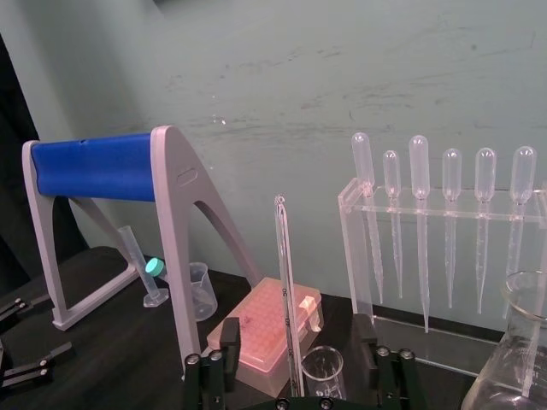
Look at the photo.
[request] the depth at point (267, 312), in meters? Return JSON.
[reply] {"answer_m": 0.383}
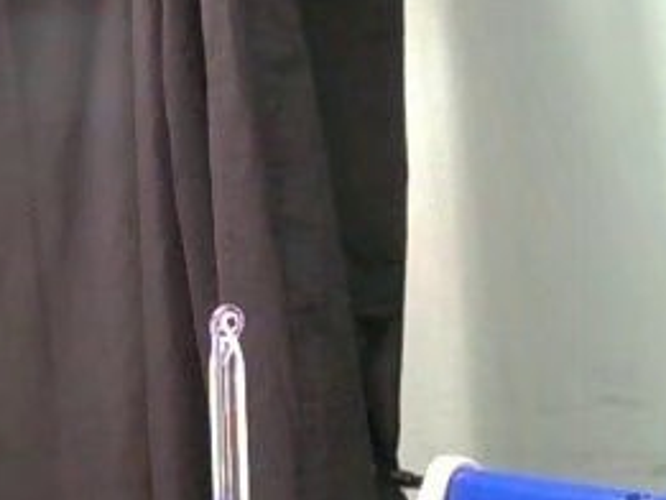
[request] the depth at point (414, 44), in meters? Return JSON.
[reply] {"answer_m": 1.331}
